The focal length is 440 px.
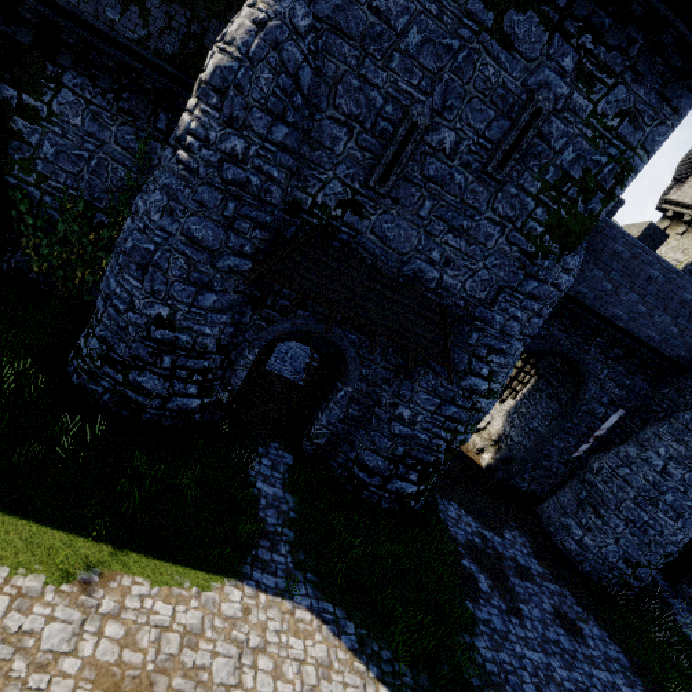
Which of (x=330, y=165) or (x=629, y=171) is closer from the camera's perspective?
(x=330, y=165)

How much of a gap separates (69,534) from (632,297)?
18487 mm

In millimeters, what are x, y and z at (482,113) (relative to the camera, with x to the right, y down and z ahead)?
(3088, -5343, 10307)

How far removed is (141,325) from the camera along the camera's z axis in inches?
407

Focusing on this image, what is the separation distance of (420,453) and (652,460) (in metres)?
10.2

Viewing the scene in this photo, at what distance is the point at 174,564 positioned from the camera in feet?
28.4

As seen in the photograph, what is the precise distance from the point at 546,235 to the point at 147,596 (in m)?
12.3

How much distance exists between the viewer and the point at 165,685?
22.5ft

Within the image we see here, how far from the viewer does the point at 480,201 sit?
37.0 ft

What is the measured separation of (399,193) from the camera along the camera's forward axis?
1089cm

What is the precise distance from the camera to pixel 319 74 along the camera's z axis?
9452 mm

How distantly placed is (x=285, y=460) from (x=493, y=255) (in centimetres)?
841

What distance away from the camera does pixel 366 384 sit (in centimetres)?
1346

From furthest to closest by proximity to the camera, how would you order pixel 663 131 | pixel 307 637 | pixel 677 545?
pixel 677 545, pixel 663 131, pixel 307 637

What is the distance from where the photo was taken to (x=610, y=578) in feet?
59.2

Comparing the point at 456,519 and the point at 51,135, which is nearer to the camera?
the point at 51,135

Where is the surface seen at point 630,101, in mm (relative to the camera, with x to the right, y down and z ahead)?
(6570, -5697, 10655)

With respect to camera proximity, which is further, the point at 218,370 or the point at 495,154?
the point at 218,370

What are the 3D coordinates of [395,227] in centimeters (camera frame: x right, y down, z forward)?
(122, -302, 1128)

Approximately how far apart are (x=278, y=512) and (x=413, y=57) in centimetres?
1134

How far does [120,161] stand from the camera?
12.4 m

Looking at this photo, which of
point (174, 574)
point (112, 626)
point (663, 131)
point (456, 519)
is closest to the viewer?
point (112, 626)

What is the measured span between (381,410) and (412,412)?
3.08 feet
